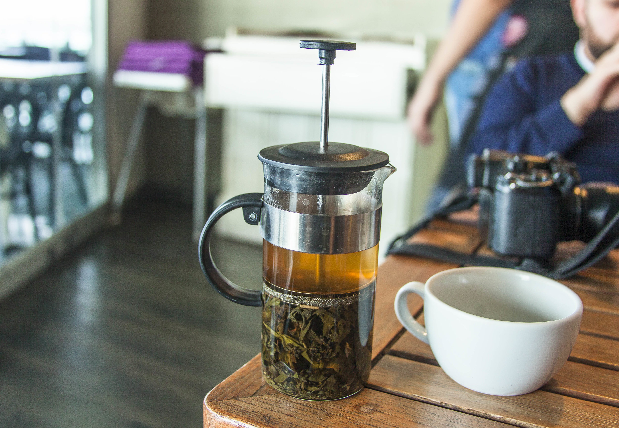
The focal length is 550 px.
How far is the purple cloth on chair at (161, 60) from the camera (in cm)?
221.5
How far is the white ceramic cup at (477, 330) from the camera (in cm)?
42.9
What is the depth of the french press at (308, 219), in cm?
40.3
